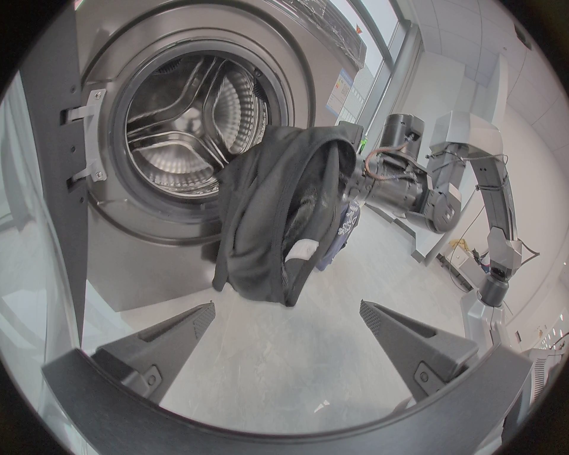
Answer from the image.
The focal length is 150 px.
[request] Which is further off, the spot at pixel x=353, y=273 or the spot at pixel x=232, y=355?
[reply] I'd go with the spot at pixel x=353, y=273.
[request] How far back from the lens is the spot at pixel x=380, y=275?
[reply] Around 0.90 metres.
[request] Distance from camera: which is greater, the spot at pixel x=204, y=273 or the spot at pixel x=348, y=118?
[reply] The spot at pixel x=348, y=118, I'd say.
[request] Tell me how far into the scene the spot at pixel x=253, y=329 sits, measured from the camera.
[reply] It's 0.43 metres away.
[request] How far does the spot at pixel x=207, y=357 lie from the point of view of this shot?
[reply] The spot at pixel x=207, y=357 sits about 0.31 metres away.
[request] Measure the straight-line distance from the spot at pixel x=204, y=273 to the spot at pixel x=207, y=357.
[reply] Best guess: 0.24 metres.
